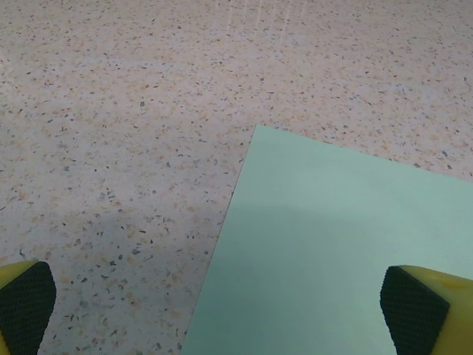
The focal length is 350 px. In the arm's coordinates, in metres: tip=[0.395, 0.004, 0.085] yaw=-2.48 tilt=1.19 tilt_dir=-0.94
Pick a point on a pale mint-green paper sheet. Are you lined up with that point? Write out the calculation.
Pale mint-green paper sheet: pixel (321, 216)
Spot straight below the gripper: (202, 346)
Offset right in the image ~ 0.065 m
Offset up in the image ~ 0.069 m
Image right, in the arm's axes = (cos(yaw), sin(yaw)) = (cos(-2.48), sin(-2.48)) = (-0.789, -0.614)
Image up, in the arm's axes = (-sin(yaw), cos(yaw)) = (0.614, -0.789)
Move = offset right * image right + offset up * image up = 0.065 * (-0.789, -0.614) + 0.069 * (0.614, -0.789) = (-0.009, -0.094) m
Target = tip + move = (0.395, 0.004) + (-0.009, -0.094) = (0.386, -0.090) m
Length of the move = sqrt((-0.009)**2 + (-0.094)**2) = 0.094 m
Lined up (within 0.02 m)? 0.094 >= 0.02, so no
